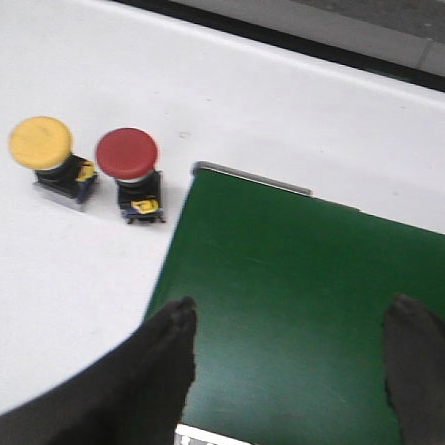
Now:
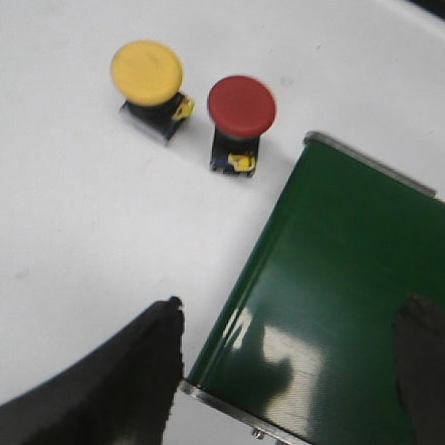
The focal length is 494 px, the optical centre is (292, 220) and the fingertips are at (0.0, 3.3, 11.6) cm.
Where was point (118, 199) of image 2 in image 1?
[44, 266]
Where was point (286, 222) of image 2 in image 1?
[186, 249]
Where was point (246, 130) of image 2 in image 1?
[132, 171]
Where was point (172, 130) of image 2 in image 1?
[84, 194]
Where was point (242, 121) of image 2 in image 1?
[127, 164]
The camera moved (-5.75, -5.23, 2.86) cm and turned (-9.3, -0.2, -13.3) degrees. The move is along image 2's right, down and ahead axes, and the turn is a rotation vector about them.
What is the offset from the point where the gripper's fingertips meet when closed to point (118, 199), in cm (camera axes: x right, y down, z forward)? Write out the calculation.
Same point in image 1: (44, 266)
Lens distortion: small
Without the rotation = (44, 266) rotated by (9.3, 0.2, 13.3) degrees = (50, 128)
Shift in y = 128 - 199 = -71 px
Pixels from centre = 128 - 220 = -92 px
Depth = (focal length * move down - pixels from centre * move ahead) / shift = (494 * (-5.23) - (-92) * 2.86) / (-71) = (-2583.62 - (-263.12)) / (-71) = -2320.5 / (-71) = 32.7 cm
Right of the camera = (x - centre x) * depth / focal length = (118 - 292) * 32.7 / 494 = -11.5 cm
Down from the camera = (y - centre y) * depth / focal length = (199 - 220) * 32.7 / 494 = -1.4 cm
Offset = (right, down, depth) - fingertips = (-11.5, -1.4, 32.7) - (0.0, 3.3, 11.6) = (-11.5, -4.7, 21.1) cm
Between the fingers? no
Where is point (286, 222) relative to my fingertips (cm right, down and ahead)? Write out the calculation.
Same point in image 1: (186, 249)
Lens distortion: small
Without the rotation = (186, 249) rotated by (9.3, 0.2, 13.3) degrees = (192, 144)
Shift in x = 192 - 286 = -94 px
Pixels from centre = 192 - 292 = -100 px
Depth = (focal length * move right - pixels from centre * move ahead) / shift = (494 * (-5.75) - (-100) * 2.86) / (-94) = (-2840.5 - (-286)) / (-94) = -2554.5 / (-94) = 27.2 cm
Right of the camera = (x - centre x) * depth / focal length = (286 - 292) * 27.2 / 494 = -0.3 cm
Down from the camera = (y - centre y) * depth / focal length = (222 - 220) * 27.2 / 494 = 0.1 cm
Offset = (right, down, depth) - fingertips = (-0.3, 0.1, 27.2) - (0.0, 3.3, 11.6) = (-0.3, -3.2, 15.6) cm
Between the fingers? no
